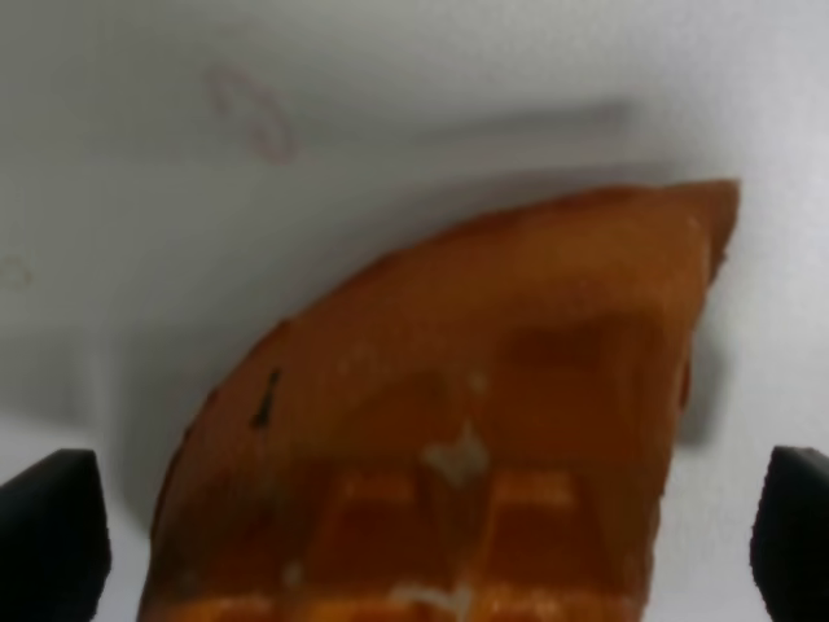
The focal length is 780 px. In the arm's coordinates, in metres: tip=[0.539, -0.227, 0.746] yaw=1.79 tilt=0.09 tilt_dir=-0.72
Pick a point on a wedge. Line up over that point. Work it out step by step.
Wedge: pixel (466, 429)
Where the gripper would land: (441, 516)
Gap right in the image: about 0.003 m
Gap up in the image: about 0.024 m
Image right, in the arm's axes = (cos(yaw), sin(yaw)) = (cos(1.79), sin(1.79)) = (-0.217, 0.976)
Image up, in the arm's axes = (-sin(yaw), cos(yaw)) = (-0.976, -0.217)
Move = gap right * image right + gap up * image up = 0.003 * (-0.217, 0.976) + 0.024 * (-0.976, -0.217) = (-0.024, -0.002) m
Target = tip + move = (0.539, -0.227) + (-0.024, -0.002) = (0.515, -0.229) m
Distance to move = sqrt((-0.024)^2 + (-0.002)^2) = 0.024 m
Lined up before the move (within 0.02 m)? 0.024 >= 0.02, so no
